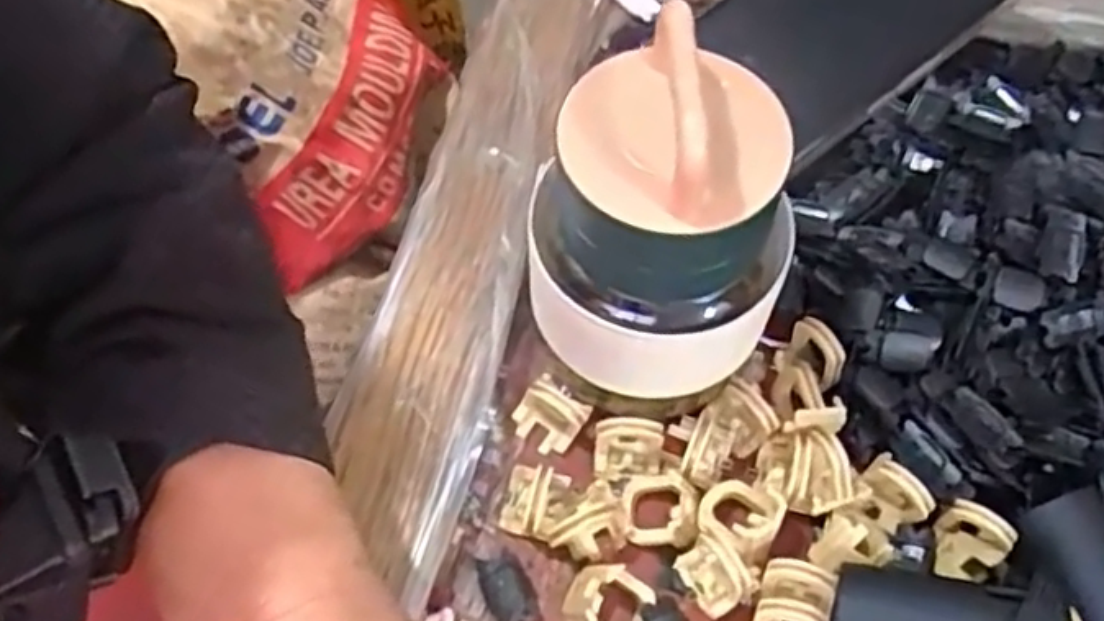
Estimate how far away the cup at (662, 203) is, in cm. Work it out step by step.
Edge pixels: (666, 3), (666, 405)
True span ~ 11.2 cm
Span in the image = 405 - 3 = 402 px
Focal length ~ 950 px
Depth = focal length * true span / span in the image = 950 * 11.2 / 402 = 26.5 cm
